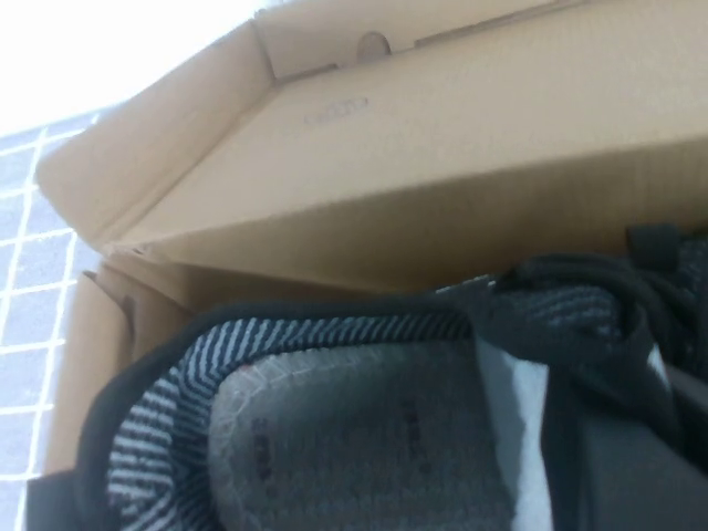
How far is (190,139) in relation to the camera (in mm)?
308

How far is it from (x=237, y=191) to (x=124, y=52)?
25.6 centimetres

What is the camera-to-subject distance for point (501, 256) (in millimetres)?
238

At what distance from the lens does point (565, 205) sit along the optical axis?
0.21 metres

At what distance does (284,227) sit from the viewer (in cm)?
22.4

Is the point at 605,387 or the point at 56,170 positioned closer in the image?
the point at 605,387

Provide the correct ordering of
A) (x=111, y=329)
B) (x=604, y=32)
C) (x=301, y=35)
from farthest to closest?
(x=301, y=35) > (x=604, y=32) > (x=111, y=329)

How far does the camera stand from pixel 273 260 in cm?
24.3

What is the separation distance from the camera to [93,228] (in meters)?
0.24

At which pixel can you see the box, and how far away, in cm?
[365,188], 20.9 cm

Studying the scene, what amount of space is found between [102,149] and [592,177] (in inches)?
7.11

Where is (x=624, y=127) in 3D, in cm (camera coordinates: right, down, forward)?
(7.7, -4.0, 18.5)

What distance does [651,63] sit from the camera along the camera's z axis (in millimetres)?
220

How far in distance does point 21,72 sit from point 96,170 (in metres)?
0.28

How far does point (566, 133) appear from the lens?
0.637 ft

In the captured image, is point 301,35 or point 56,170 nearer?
point 56,170

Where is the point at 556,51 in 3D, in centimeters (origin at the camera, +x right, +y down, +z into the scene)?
(8.6, -9.0, 27.1)

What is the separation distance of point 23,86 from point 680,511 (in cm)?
53.0
